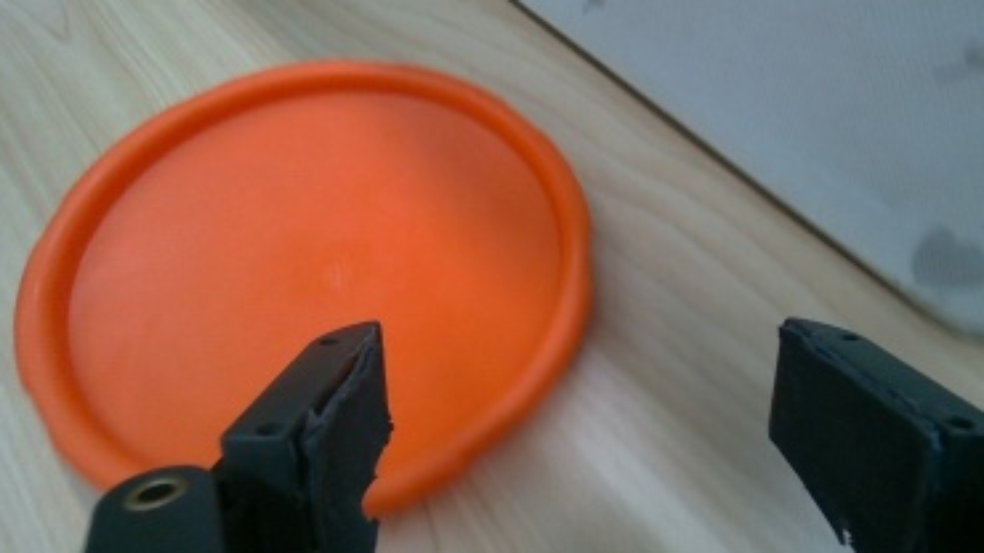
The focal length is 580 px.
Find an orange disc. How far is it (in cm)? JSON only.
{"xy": [341, 195], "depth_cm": 18.5}
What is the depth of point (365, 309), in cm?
16.6
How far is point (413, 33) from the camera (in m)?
0.23
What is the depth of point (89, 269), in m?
0.17
